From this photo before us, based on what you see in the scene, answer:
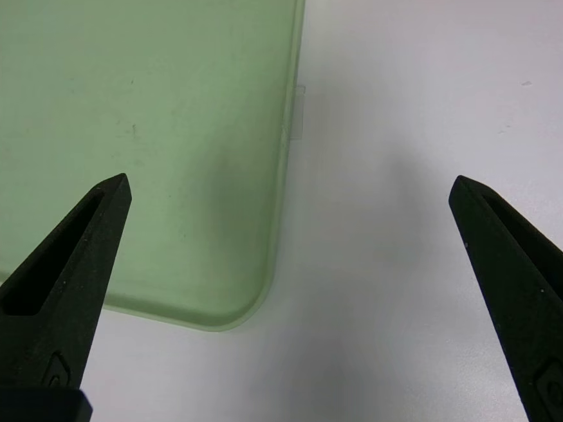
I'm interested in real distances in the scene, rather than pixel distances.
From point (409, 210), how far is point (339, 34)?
106 mm

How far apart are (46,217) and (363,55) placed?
0.231 meters

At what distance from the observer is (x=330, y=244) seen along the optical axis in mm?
221

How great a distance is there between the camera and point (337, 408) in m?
0.210

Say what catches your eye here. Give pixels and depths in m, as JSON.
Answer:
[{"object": "table", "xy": [384, 359], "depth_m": 0.207}]

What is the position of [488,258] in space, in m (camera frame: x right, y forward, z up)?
(0.047, 0.099, -0.011)

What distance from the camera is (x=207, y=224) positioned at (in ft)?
0.793

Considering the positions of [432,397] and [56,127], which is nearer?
[432,397]

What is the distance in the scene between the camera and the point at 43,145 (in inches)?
11.28

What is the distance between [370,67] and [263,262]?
0.120 m

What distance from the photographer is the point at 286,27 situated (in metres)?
0.242

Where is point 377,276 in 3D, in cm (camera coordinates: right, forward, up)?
(4.7, 21.3, -3.3)

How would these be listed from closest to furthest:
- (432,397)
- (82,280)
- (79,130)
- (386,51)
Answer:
(82,280), (432,397), (386,51), (79,130)

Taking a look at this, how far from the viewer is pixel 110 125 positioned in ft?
0.888

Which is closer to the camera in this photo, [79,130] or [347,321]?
[347,321]

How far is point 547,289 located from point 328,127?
0.164 m

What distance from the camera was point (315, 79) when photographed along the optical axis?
9.25 inches

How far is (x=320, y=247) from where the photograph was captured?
223 mm
